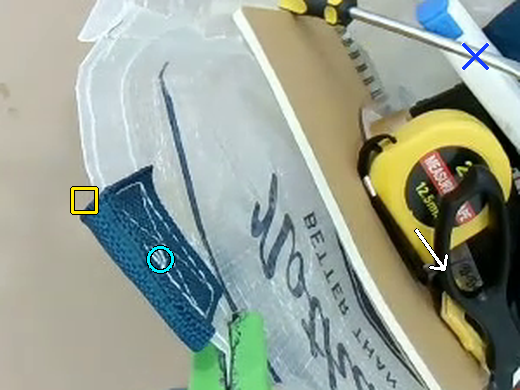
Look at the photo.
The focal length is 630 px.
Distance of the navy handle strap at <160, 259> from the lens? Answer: around 133 mm
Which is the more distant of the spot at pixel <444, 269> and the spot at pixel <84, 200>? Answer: the spot at pixel <84, 200>
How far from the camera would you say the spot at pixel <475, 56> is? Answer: around 226 mm
